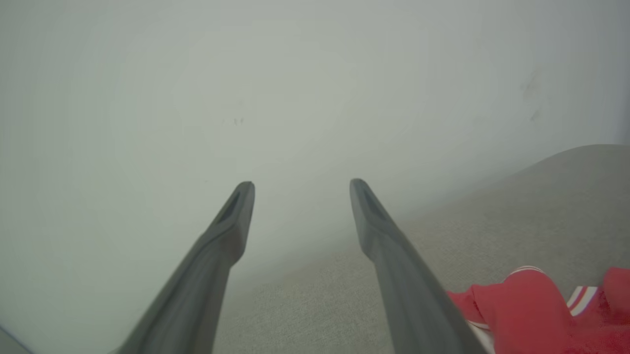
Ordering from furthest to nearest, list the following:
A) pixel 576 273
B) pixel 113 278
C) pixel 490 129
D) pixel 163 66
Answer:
pixel 490 129, pixel 113 278, pixel 163 66, pixel 576 273

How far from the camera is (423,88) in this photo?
0.542 meters

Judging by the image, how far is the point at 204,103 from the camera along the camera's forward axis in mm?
450

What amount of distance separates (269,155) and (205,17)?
10.74 inches

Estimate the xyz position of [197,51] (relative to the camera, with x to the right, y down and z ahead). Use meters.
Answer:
(-0.209, -0.212, 0.424)

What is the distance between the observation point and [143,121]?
1.422 ft

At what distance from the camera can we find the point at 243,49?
0.441m

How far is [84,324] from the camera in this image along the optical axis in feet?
1.689

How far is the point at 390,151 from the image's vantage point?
564 millimetres

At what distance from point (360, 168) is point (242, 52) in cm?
34.2

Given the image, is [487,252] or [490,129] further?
[490,129]

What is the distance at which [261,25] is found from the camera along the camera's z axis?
43.7cm

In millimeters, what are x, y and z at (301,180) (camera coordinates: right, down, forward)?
(-26, 24, 533)

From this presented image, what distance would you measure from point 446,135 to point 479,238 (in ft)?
1.031

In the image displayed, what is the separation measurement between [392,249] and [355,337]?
0.855ft

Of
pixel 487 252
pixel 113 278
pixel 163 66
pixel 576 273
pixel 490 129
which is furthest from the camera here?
pixel 490 129

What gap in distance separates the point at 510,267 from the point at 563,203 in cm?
17.9

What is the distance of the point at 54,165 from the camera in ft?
1.365

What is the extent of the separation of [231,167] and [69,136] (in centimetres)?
28.6

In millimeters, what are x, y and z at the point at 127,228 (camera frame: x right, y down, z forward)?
(-378, 120, 478)

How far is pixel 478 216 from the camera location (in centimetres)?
39.7

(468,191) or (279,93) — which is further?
(468,191)
